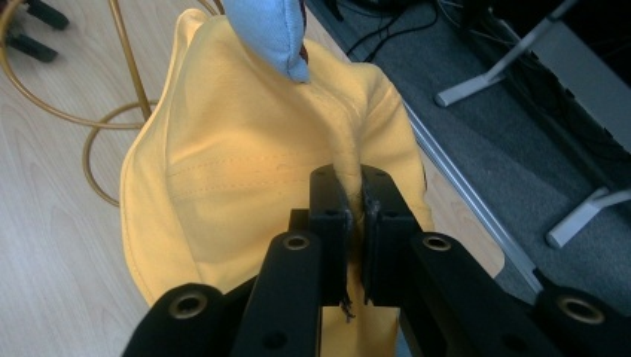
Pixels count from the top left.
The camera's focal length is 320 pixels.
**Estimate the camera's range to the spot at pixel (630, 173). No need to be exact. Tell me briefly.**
The spot at pixel (630, 173) is at a depth of 1.6 m.

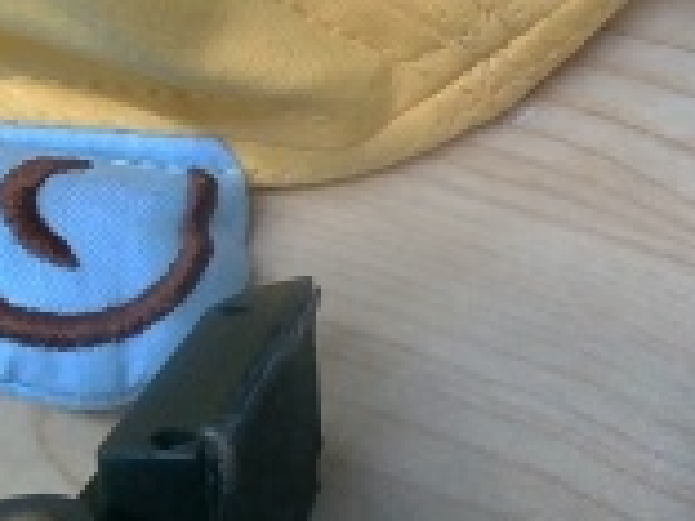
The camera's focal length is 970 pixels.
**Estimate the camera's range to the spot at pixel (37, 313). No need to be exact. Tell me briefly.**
The spot at pixel (37, 313) is at a depth of 0.1 m.

